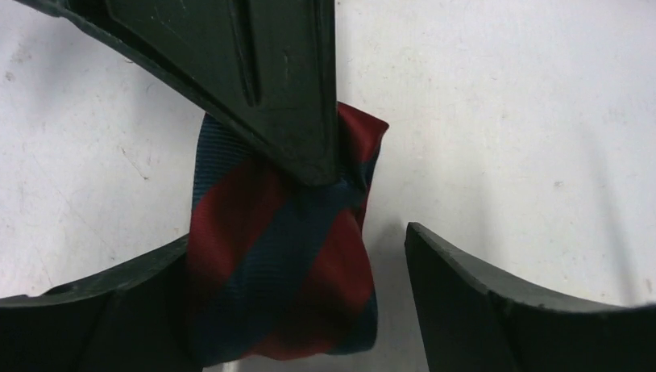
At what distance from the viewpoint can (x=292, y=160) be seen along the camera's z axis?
0.10 metres

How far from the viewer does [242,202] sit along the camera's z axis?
0.10m

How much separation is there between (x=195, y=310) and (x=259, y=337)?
0.02 metres

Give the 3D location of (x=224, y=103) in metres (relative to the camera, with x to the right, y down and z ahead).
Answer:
(-0.026, -0.021, 0.088)

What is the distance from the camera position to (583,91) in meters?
0.18

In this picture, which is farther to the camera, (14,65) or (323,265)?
(14,65)

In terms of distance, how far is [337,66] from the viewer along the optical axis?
184 millimetres

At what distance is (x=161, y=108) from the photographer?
6.73 inches

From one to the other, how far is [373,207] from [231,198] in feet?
0.26

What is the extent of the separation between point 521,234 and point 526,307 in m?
0.11

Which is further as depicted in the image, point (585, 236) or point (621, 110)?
point (621, 110)

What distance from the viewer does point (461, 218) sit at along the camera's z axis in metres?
0.16

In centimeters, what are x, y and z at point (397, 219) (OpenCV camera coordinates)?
(3.2, 1.5, 16.0)

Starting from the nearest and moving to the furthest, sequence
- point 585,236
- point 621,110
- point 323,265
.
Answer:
point 323,265
point 585,236
point 621,110

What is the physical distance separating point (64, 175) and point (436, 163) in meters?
0.17

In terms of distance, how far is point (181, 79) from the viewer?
0.09 metres

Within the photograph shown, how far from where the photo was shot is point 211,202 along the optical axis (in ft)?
0.31

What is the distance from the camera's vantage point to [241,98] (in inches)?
3.47

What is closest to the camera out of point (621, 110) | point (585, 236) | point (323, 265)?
point (323, 265)

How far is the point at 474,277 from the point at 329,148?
0.05 metres

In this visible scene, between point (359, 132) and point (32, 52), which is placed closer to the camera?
point (359, 132)

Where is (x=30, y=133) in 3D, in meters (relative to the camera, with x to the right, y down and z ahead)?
(-0.141, -0.025, 0.164)

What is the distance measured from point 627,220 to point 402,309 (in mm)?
119
